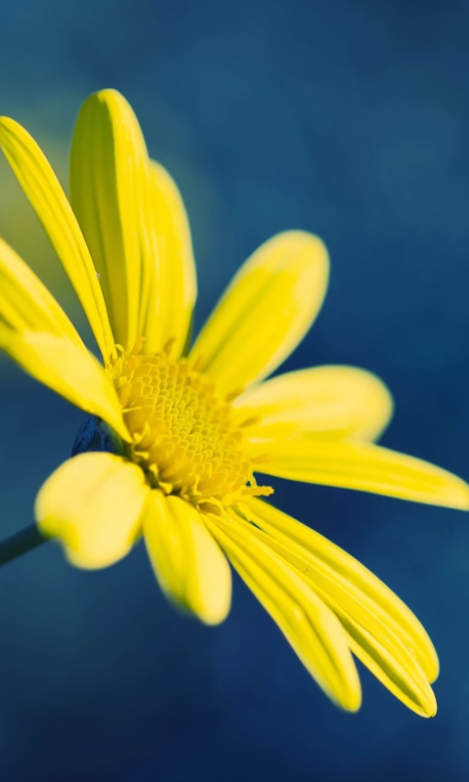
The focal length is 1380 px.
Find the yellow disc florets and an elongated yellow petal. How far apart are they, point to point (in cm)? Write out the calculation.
Yellow disc florets: pixel (183, 430), depth ~ 12.4 cm
Elongated yellow petal: pixel (115, 205), depth ~ 12.6 cm
Gap across the image ~ 2.1 cm
Depth gap = 12.6 - 12.4 = 0.2 cm
Total distance = sqrt(gap across the image**2 + depth gap**2) = sqrt(2.1**2 + 0.2**2) = 2.1 cm
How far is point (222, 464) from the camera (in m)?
0.127
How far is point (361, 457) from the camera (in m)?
0.137
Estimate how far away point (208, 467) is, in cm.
12.4
